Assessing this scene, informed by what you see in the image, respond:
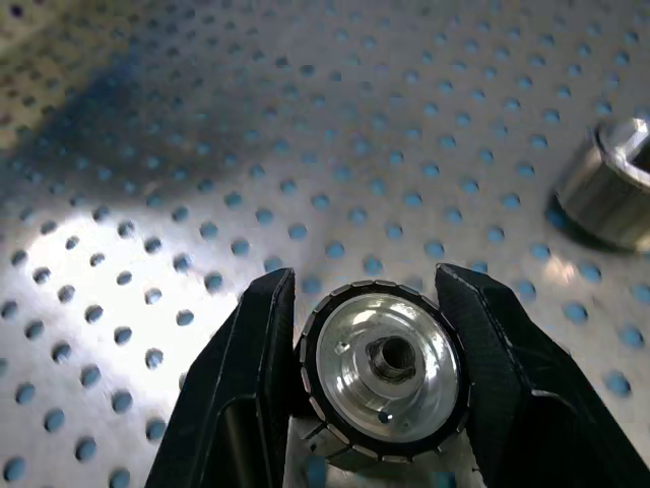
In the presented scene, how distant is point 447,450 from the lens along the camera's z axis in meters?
0.099

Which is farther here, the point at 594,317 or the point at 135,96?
the point at 135,96

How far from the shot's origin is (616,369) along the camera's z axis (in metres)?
0.109

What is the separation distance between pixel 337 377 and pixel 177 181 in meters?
0.109

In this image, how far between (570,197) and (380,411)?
10.2cm

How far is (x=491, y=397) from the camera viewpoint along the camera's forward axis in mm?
69

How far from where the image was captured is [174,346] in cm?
12.4

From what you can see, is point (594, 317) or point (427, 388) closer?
point (427, 388)

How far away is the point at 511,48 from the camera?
0.573 feet

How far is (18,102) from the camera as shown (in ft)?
0.630

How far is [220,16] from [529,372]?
0.220m

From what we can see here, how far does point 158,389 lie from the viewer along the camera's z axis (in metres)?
0.117

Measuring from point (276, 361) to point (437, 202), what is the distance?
94mm

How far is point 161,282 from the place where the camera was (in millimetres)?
135

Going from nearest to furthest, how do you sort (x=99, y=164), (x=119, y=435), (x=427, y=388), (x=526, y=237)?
(x=427, y=388) → (x=119, y=435) → (x=526, y=237) → (x=99, y=164)

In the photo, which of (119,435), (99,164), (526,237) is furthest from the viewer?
(99,164)

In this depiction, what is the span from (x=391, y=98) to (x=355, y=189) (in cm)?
4.9

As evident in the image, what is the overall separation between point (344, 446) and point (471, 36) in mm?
182

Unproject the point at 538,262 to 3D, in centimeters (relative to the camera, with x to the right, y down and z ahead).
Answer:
(7.0, 0.6, 12.7)

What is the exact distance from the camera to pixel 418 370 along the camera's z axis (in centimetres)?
7.7

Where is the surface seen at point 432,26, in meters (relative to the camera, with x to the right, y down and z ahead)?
(0.053, -0.103, 0.187)

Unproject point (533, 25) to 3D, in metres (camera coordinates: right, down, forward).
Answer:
(0.097, -0.099, 0.180)
